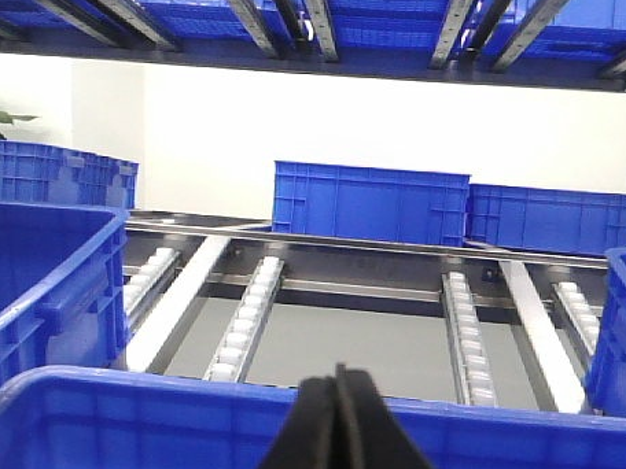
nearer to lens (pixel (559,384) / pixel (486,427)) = Pixel (486,427)
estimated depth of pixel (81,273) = 0.64 meters
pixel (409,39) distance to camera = 1.85 meters
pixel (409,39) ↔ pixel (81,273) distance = 1.42 meters
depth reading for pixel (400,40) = 1.88 meters
